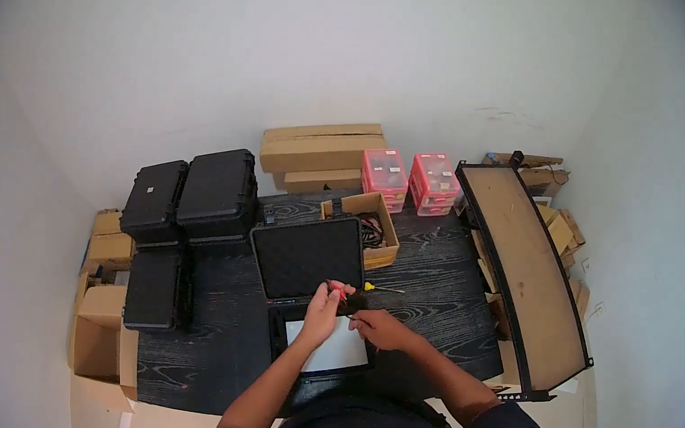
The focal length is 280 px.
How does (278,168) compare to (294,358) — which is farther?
(278,168)

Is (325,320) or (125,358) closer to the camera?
(325,320)

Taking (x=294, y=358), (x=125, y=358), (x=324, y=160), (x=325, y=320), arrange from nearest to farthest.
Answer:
(x=294, y=358) < (x=325, y=320) < (x=125, y=358) < (x=324, y=160)

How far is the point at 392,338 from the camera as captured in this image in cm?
49.1

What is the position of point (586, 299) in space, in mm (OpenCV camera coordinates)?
(1792, 616, 1327)

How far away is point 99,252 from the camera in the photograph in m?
1.329

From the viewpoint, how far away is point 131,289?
65.8cm

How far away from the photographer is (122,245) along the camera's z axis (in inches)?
55.05

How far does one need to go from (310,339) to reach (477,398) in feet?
1.143

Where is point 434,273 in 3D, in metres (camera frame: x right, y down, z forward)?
(0.311, 0.201, 0.876)

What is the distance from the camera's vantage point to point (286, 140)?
1.249m

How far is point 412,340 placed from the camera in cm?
48.3

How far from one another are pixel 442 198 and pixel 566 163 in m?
1.412

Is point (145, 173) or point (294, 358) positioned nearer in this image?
point (294, 358)

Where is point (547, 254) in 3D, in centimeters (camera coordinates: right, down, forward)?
(76.3, 14.8, 80.4)

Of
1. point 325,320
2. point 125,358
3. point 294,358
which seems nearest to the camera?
point 294,358

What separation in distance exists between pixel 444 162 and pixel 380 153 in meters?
0.248

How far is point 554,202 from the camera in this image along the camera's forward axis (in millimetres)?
1639

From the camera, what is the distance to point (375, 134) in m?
1.257

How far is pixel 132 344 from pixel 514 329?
50.22 inches

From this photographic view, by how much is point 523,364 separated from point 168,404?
1.116 meters

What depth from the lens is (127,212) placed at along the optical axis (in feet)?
2.353

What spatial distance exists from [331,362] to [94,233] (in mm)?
1950
